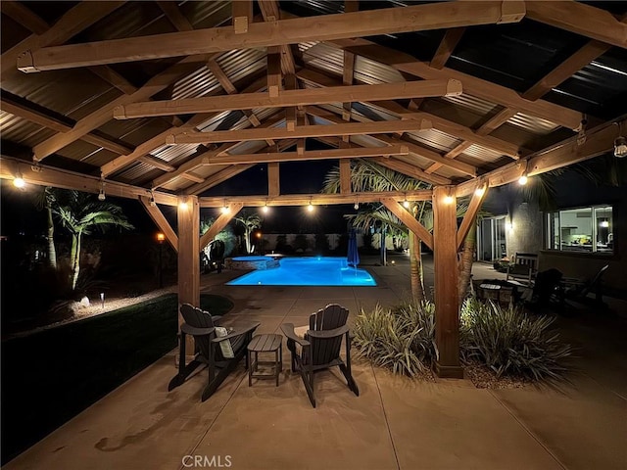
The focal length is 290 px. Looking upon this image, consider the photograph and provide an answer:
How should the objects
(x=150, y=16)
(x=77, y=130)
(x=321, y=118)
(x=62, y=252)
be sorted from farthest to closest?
1. (x=62, y=252)
2. (x=321, y=118)
3. (x=77, y=130)
4. (x=150, y=16)

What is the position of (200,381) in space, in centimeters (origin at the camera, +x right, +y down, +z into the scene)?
(-144, 186, 370)

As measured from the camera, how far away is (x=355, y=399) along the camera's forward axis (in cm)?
329

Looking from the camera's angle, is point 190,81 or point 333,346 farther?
point 333,346

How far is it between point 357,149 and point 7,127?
3602 millimetres

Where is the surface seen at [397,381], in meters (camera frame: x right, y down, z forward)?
(1.06, 1.85, 3.68)

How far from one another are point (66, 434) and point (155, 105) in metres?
3.15

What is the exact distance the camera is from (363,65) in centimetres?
278

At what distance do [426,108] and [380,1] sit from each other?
123 cm

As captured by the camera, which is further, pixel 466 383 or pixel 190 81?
pixel 466 383

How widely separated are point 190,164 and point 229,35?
8.63ft

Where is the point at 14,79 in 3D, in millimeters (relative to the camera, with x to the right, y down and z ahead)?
(-2176, -1129, 2119)

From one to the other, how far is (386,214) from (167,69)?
203 inches

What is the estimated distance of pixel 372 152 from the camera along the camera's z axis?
3.90 meters

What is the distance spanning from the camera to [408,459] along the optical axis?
2365 mm

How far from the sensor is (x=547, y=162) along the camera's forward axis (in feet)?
8.83

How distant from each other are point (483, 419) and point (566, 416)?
85 cm

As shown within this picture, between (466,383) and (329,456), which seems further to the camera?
(466,383)

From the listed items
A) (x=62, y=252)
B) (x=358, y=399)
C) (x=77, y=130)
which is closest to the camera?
(x=77, y=130)

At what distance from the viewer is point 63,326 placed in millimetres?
6027

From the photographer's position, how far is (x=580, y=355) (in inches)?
169

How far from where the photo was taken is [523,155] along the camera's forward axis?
116 inches

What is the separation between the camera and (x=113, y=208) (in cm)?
838
